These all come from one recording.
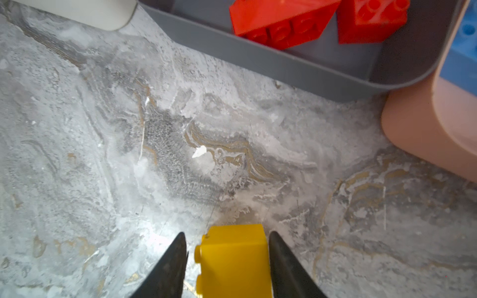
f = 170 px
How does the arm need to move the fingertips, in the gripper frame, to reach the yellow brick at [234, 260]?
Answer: Right 5 millimetres / down 6 millimetres / back 7 millimetres
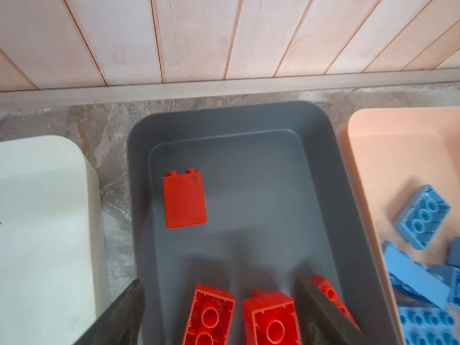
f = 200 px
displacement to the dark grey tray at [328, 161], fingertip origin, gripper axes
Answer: Right 109 millimetres / up 7 millimetres / forward 120 millimetres
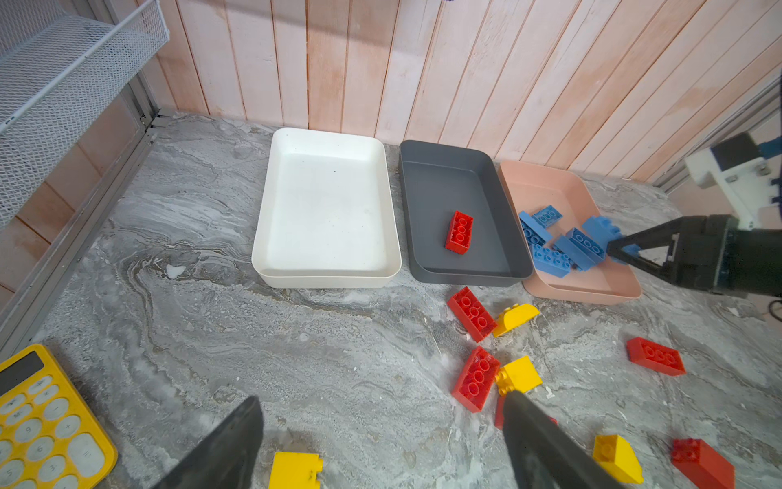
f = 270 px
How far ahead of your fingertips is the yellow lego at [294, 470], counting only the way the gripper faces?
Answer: 74 millimetres
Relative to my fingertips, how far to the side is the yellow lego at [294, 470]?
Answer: Left 75 millimetres
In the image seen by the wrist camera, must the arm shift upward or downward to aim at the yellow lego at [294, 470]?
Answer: Down
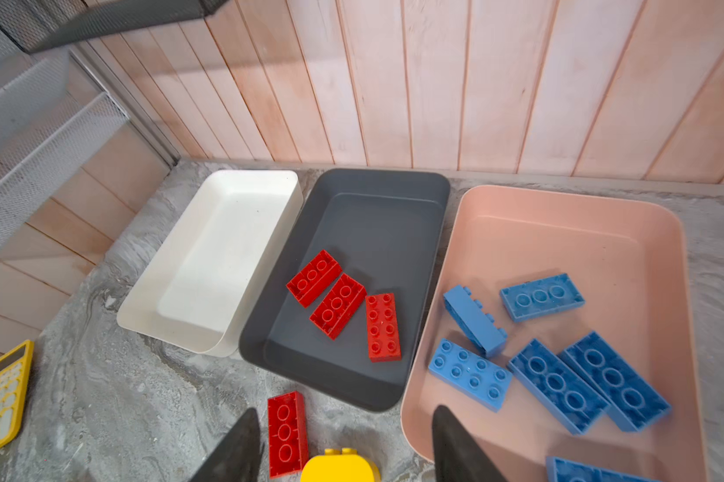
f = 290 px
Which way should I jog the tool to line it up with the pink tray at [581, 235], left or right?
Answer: Right
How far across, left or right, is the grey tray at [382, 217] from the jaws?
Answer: Right 56 millimetres
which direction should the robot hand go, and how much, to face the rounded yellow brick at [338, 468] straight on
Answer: Left 3 millimetres / down 169 millimetres
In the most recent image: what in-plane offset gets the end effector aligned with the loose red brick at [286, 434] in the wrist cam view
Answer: Left 54 millimetres / down 184 millimetres
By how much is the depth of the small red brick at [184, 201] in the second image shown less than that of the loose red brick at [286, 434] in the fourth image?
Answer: 121 millimetres
